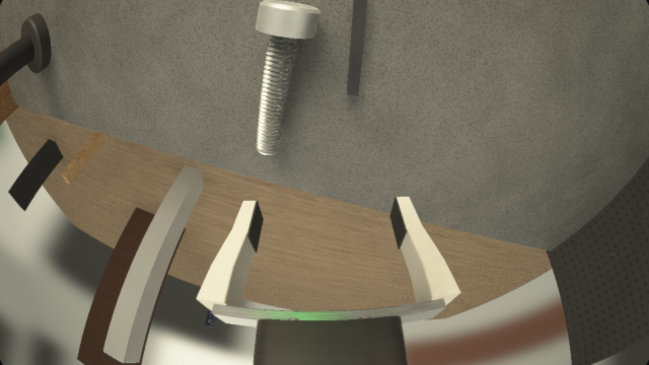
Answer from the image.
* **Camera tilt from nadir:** 47°
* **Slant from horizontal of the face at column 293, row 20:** 21°
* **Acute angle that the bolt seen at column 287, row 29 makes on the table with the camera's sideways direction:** 76°
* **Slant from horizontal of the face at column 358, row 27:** 0°
